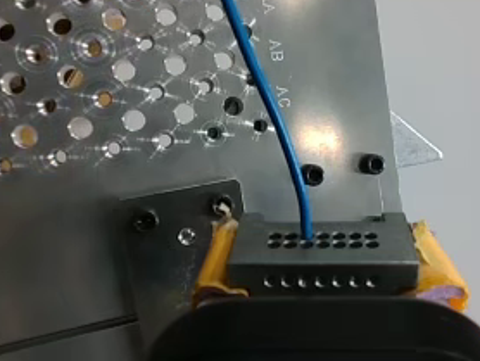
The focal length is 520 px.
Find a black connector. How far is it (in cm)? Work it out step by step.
Position in the image: (323, 249)
Edges: (232, 253), (415, 253)
Size in the image = 415 - 232 = 183 px
Real size ~ 3.9 cm
Distance = focal length * real size / size in the image = 520 * 3.9 / 183 = 11.1 cm
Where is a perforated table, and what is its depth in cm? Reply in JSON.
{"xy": [50, 57], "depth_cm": 20.0}
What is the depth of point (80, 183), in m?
0.206
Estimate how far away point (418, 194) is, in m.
0.296
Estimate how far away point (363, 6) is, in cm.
23.6
